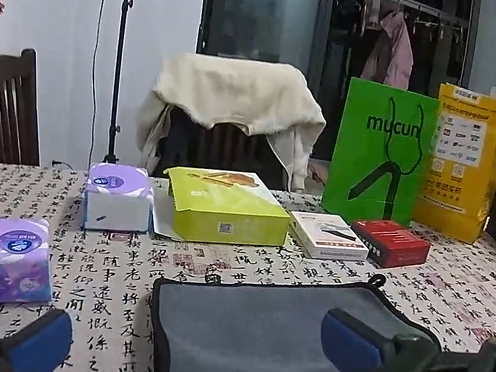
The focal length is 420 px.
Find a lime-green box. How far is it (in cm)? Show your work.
Position in the image: (229, 207)
Opposite edges: (174, 203), (284, 210)
Apparent size = √((284 − 174)² + (210 − 203)²) = 110 px
True size ≈ 17.4 cm
Distance = focal length × true size / apparent size = 420 × 17.4 / 110 = 66.4 cm
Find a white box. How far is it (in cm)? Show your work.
Position in the image: (117, 192)
Opposite edges: (84, 195), (152, 199)
Apparent size = √((152 − 84)² + (199 − 195)²) = 68 px
True size ≈ 10.0 cm
Distance = focal length × true size / apparent size = 420 × 10.0 / 68 = 61.8 cm
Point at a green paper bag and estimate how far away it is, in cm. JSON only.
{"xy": [382, 146], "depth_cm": 72.7}
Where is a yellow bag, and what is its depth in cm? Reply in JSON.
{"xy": [454, 200], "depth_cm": 76.2}
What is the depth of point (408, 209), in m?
0.79
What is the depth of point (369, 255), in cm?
65.3
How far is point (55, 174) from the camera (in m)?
0.82
